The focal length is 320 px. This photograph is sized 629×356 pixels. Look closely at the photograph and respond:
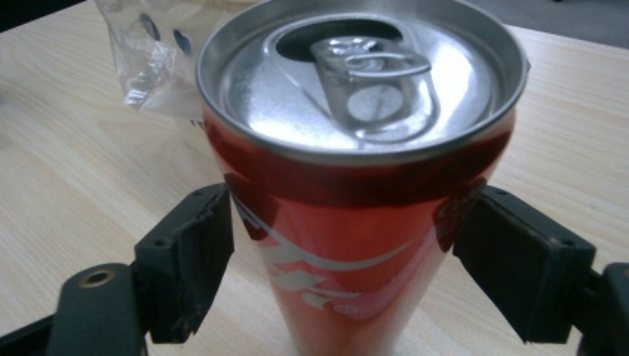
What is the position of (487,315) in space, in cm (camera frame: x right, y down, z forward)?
(9.0, 7.1, 16.6)

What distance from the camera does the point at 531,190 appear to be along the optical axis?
213 mm

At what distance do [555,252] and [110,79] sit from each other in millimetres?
383

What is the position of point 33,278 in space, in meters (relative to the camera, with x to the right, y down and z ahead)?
(-0.168, 0.060, 0.192)

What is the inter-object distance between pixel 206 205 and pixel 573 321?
8.7cm

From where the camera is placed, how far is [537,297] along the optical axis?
0.069 m

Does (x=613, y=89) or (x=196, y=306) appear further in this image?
(x=613, y=89)

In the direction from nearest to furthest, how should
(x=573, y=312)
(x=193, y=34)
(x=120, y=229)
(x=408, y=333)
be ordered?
(x=573, y=312) → (x=193, y=34) → (x=408, y=333) → (x=120, y=229)

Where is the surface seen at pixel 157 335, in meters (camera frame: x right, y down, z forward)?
(-0.034, 0.034, 0.070)

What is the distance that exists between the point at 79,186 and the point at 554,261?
0.923 ft

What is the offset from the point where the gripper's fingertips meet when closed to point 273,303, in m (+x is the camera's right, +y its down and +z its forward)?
(-0.031, 0.062, 0.063)

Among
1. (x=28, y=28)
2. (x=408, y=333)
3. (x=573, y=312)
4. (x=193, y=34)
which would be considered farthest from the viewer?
(x=28, y=28)

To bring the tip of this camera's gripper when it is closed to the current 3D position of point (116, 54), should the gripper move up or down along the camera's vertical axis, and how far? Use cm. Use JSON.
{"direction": "up", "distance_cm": 7.3}

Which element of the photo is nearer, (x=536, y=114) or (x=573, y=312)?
(x=573, y=312)

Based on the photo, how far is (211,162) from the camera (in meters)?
0.244

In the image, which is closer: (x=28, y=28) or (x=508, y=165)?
(x=508, y=165)

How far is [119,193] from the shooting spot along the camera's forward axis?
0.230 meters

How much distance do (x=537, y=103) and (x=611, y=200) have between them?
101 millimetres

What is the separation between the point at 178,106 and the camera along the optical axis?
0.505 ft

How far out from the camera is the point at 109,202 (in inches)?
8.88

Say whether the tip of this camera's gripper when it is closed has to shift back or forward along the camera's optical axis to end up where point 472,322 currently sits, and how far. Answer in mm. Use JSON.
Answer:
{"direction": "forward", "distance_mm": 51}

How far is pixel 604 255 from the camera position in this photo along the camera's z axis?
182mm

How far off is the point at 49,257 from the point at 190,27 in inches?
6.83

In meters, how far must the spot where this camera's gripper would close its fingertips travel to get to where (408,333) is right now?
0.096

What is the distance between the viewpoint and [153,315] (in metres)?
0.067

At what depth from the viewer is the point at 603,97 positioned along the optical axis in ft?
0.885

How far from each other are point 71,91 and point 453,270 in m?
0.372
